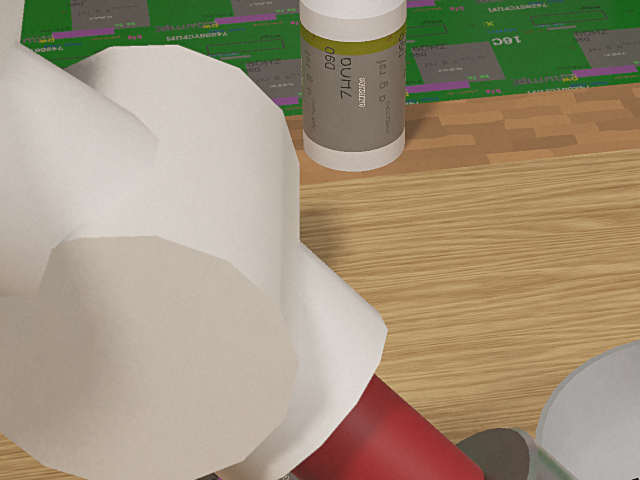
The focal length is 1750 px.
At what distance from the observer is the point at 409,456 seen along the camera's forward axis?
55.2cm

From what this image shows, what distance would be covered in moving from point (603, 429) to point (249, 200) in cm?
39.4

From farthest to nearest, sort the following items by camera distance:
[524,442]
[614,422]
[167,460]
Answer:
[614,422] → [524,442] → [167,460]

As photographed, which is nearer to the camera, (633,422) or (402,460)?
(402,460)

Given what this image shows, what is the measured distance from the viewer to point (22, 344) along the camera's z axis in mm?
493

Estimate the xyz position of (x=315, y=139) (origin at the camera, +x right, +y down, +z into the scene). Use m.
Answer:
(-0.003, -0.065, 1.125)

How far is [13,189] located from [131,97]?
0.08 m

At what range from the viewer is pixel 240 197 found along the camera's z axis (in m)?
0.51

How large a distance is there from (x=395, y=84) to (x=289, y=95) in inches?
53.61

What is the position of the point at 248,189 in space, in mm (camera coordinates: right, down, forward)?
(-21, -15, 513)

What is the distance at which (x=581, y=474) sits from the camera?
86.0cm

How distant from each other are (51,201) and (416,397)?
0.51m

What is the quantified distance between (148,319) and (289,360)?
0.138 feet

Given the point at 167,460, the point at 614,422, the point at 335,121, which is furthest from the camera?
the point at 335,121

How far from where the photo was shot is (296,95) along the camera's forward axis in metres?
2.46

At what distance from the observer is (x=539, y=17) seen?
2.62 meters

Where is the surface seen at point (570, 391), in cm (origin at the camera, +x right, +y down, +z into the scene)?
(11.7, 7.1, 81.7)

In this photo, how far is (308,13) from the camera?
1.07 meters

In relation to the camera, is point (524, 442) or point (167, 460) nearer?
point (167, 460)

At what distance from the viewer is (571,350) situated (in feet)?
3.21

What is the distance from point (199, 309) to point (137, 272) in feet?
0.07

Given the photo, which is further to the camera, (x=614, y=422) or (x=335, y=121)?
(x=335, y=121)

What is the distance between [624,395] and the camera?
33.40 inches
